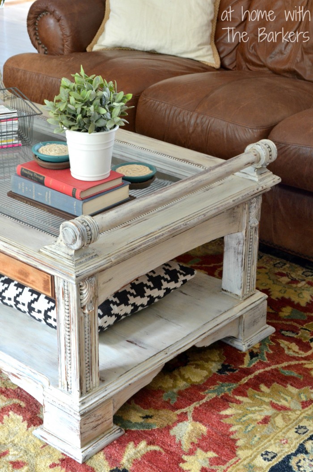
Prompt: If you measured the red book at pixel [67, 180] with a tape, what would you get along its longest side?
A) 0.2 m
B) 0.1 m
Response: A)

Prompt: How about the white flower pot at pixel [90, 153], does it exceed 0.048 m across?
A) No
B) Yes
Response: B)

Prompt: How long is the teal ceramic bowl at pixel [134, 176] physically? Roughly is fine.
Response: 0.1 m

